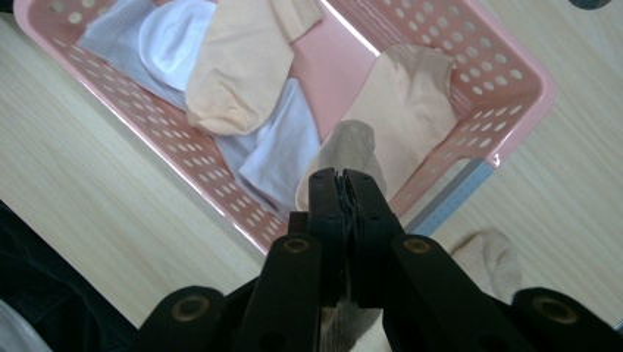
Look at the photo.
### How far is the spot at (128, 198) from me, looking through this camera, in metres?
0.293 metres.

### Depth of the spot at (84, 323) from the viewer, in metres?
0.313 metres.

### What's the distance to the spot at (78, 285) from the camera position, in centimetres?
29.8 centimetres.

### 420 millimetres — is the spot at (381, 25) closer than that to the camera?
Yes.

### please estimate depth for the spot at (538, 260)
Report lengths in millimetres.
292 millimetres.

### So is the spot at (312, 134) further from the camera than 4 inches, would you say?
Yes.

